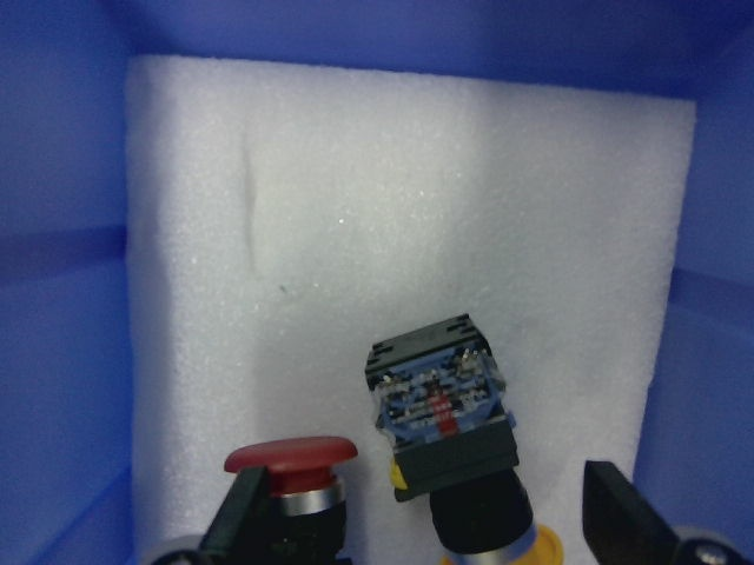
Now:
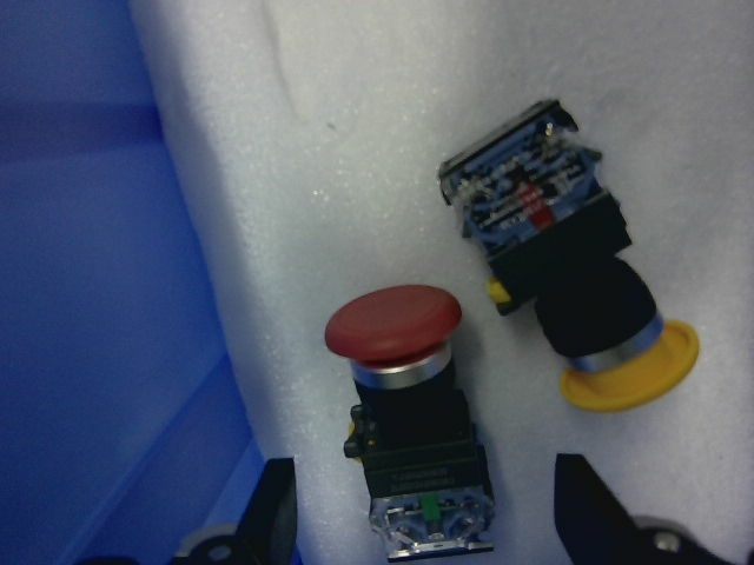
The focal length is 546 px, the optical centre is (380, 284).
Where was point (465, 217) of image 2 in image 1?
[382, 410]
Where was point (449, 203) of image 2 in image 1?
[370, 388]
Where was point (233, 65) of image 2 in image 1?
[208, 215]
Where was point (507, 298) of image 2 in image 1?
[405, 487]
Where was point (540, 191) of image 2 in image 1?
[449, 404]
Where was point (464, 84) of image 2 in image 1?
[407, 282]
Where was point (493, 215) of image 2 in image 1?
[406, 414]
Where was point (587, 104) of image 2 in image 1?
[506, 323]
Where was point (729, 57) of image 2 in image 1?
[628, 314]
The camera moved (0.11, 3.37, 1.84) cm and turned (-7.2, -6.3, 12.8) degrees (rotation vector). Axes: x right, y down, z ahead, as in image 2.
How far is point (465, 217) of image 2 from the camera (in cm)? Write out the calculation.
In image 1: (382, 410)
Lens distortion: small
With the camera's turn undone = (382, 410) rotated by (7.2, 6.3, -12.8) degrees = (461, 331)
Parallax in y = 331 - 217 = 114 px
Pixels from centre = 331 - 284 = 47 px
Depth = (focal length * move down - pixels from centre * move ahead) / parallax = (546 * 3.37 - 47 * 1.84) / 114 = (1840.02 - 86.48) / 114 = 1753.54 / 114 = 15.4 cm
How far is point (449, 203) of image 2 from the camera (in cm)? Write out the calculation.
In image 1: (370, 388)
Lens distortion: small
With the camera's turn undone = (370, 388) rotated by (7.2, 6.3, -12.8) degrees = (445, 312)
Parallax in y = 312 - 203 = 109 px
Pixels from centre = 312 - 284 = 28 px
Depth = (focal length * move down - pixels from centre * move ahead) / parallax = (546 * 3.37 - 28 * 1.84) / 109 = (1840.02 - 51.52) / 109 = 1788.5 / 109 = 16.4 cm
